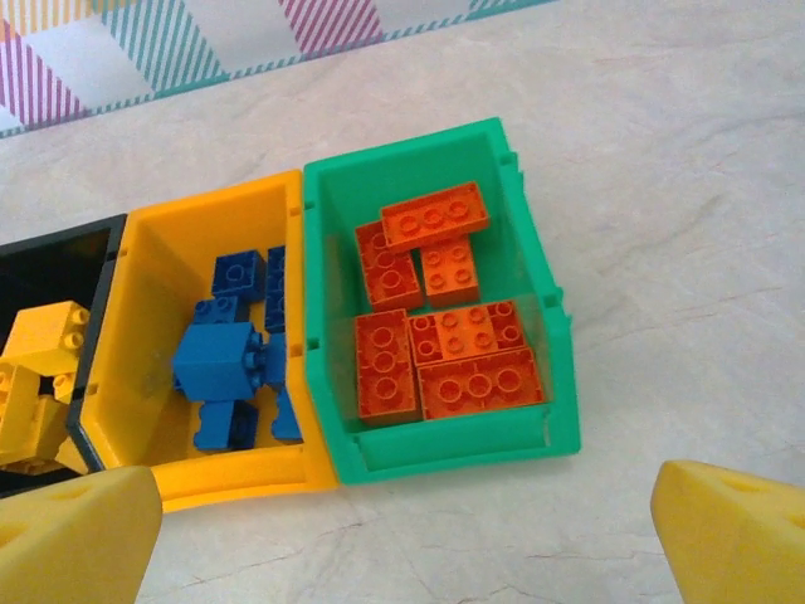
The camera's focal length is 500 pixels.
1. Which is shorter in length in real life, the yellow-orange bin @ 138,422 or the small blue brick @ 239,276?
The small blue brick.
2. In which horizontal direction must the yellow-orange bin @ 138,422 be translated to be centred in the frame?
Right.
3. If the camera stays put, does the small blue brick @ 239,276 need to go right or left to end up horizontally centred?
Right.
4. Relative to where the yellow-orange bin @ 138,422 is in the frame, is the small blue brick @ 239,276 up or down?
Up.
